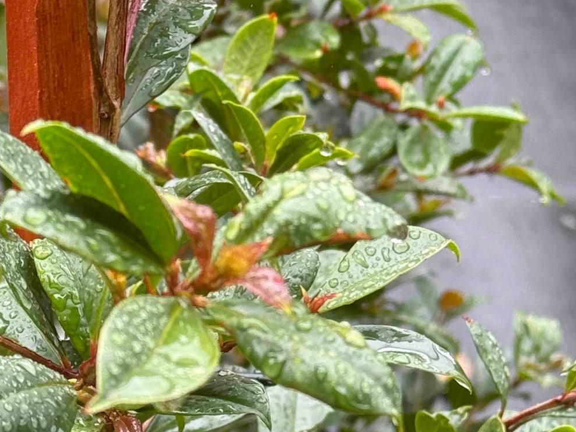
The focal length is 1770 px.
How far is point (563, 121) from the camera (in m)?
2.171
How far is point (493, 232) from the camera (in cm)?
192.6
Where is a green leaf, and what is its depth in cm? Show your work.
Location: (312, 356)
Endpoints: (212, 305), (398, 400)
Apparent size = sqrt((398 - 212)**2 + (400 - 305)**2) = 209 px
Real size ~ 5.6 cm
Distance from the camera = focal length * real size / apparent size = 1770 * 5.6 / 209 = 47.4 cm
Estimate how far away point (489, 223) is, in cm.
195.1
